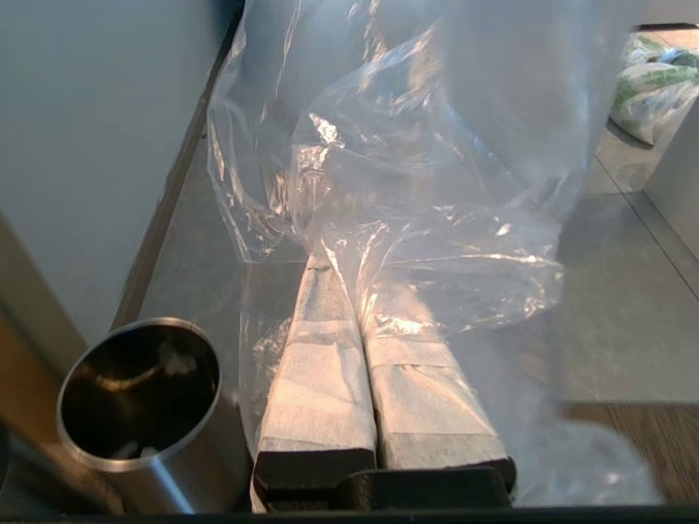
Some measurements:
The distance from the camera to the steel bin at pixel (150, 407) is 26 in.
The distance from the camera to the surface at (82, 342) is 27 in.
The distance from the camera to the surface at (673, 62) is 63 in.
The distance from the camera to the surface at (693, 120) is 45 in.
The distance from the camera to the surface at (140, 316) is 38 in.
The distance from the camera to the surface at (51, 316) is 24 in.
